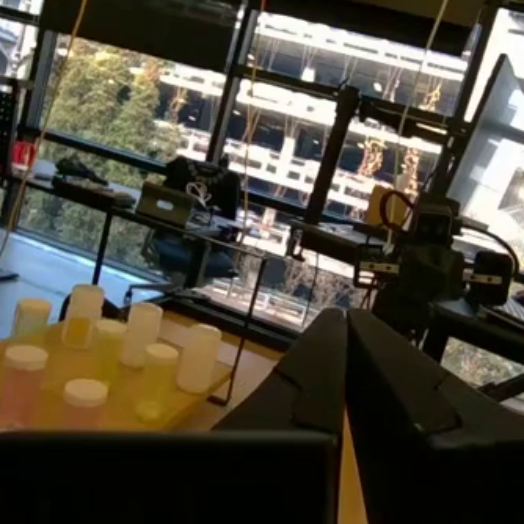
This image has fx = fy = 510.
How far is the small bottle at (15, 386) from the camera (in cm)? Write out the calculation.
Actual size ≈ 2.5 cm
Edges: (1, 384), (38, 390)
Apparent size = √((38 − 1)² + (390 − 384)²) = 37 px
Depth = focal length × actual size / apparent size = 510 × 2.5 / 37 = 34.5 cm
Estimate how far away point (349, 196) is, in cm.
303.0
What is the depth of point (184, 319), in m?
0.829
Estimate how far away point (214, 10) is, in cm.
326.0
